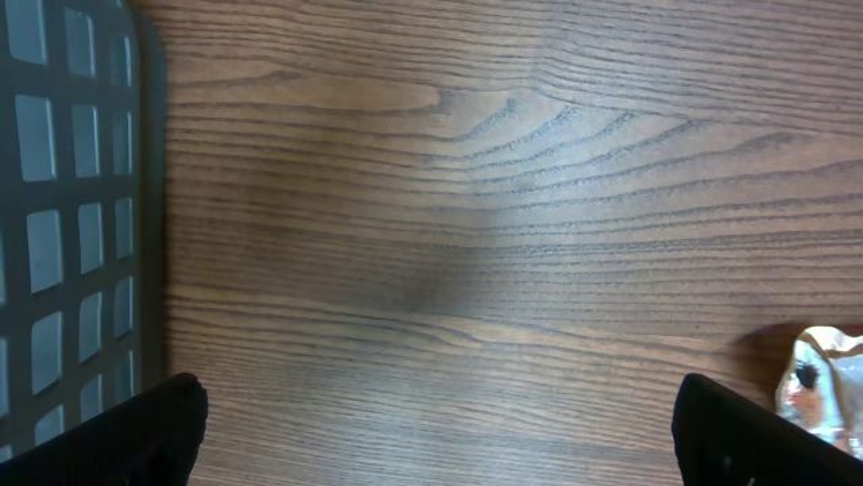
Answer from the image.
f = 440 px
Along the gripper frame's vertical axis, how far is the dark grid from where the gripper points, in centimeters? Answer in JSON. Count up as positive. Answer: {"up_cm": 5.8}
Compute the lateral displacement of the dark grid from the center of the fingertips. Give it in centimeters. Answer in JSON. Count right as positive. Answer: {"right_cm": -12.3}
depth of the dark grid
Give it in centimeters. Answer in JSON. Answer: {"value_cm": 13.9}
